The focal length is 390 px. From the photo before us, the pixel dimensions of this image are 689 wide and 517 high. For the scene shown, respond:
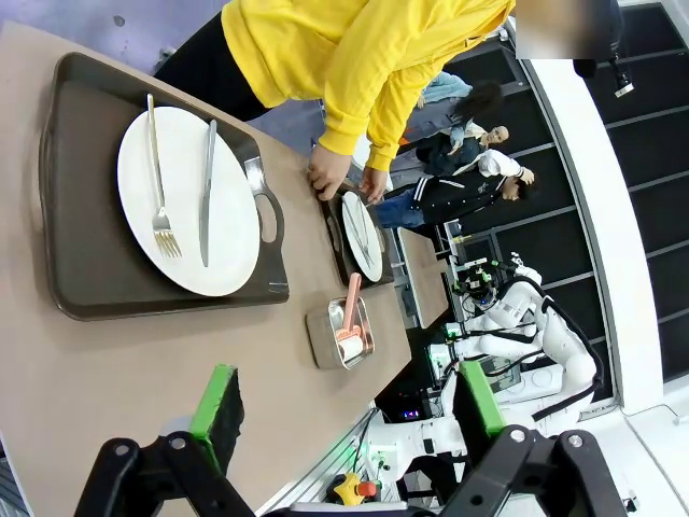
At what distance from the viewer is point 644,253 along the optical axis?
331.0 centimetres

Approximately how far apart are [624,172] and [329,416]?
4248 mm

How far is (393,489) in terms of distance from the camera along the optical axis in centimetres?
117.3

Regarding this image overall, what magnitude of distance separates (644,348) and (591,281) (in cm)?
100.7

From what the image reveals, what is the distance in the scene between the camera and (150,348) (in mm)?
365

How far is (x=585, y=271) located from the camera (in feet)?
12.695

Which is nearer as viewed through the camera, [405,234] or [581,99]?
[405,234]

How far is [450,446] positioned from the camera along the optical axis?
3.330 ft

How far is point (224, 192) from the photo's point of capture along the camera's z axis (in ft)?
1.739

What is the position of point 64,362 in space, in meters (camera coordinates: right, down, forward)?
(-0.239, 0.084, 0.269)

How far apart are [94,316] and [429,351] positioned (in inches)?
78.90

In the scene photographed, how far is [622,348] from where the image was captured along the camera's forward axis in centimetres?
341.3

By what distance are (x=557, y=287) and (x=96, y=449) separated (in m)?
4.627

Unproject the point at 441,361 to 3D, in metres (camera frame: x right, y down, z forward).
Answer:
(0.572, 0.560, 2.166)

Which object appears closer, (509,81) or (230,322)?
(230,322)

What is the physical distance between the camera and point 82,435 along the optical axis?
26.0cm

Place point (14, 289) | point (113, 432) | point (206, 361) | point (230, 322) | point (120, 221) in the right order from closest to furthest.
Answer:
point (14, 289), point (113, 432), point (120, 221), point (206, 361), point (230, 322)

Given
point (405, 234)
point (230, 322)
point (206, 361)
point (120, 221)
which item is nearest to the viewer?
point (120, 221)

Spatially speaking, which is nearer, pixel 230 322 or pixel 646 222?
pixel 230 322

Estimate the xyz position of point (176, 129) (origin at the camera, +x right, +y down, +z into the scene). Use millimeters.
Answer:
(-215, -174, 455)

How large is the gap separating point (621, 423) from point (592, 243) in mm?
1995

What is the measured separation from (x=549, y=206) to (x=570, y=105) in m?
1.173

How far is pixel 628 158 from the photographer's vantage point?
331.5cm
